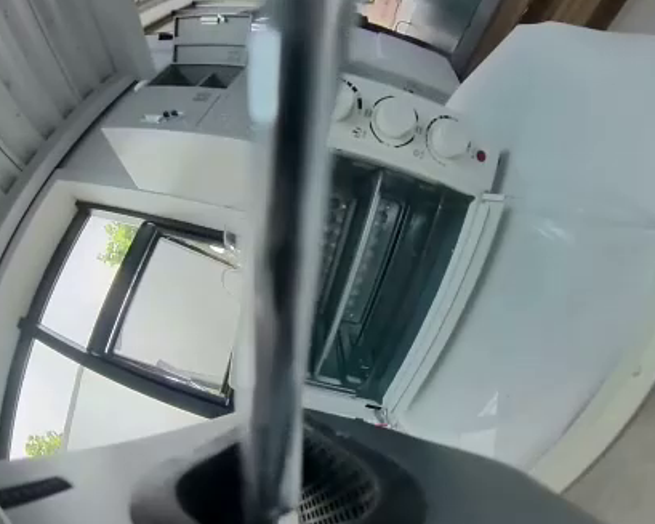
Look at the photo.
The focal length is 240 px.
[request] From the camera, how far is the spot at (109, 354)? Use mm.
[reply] ~926 mm
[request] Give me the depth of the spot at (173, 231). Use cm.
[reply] ~126.2 cm
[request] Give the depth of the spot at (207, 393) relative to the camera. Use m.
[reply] ~0.963 m
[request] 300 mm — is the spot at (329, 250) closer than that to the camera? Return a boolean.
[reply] false
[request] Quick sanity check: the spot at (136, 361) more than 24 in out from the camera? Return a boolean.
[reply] true
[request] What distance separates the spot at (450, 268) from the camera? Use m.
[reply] ~0.285 m
